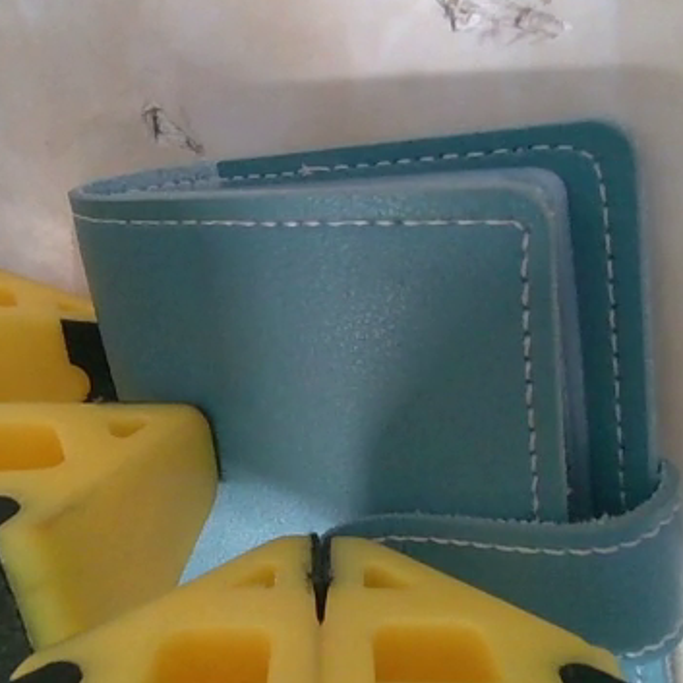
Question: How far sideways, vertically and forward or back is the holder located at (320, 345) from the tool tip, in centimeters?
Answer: Left 0.1cm; up 2.6cm; forward 1.2cm

